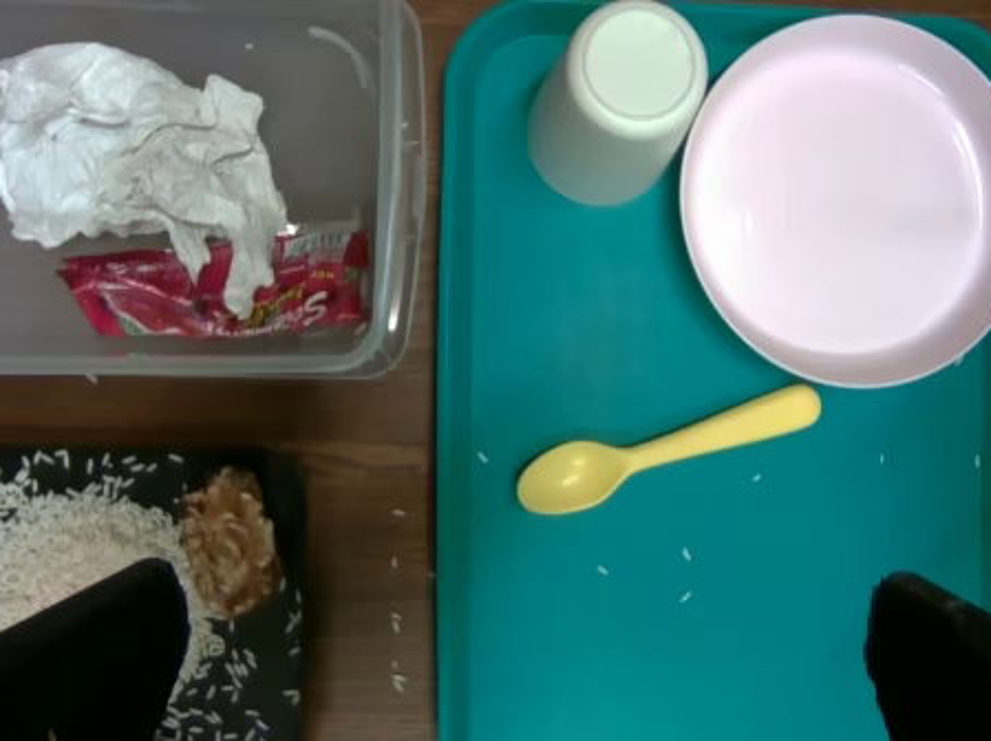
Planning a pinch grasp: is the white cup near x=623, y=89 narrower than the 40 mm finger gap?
No.
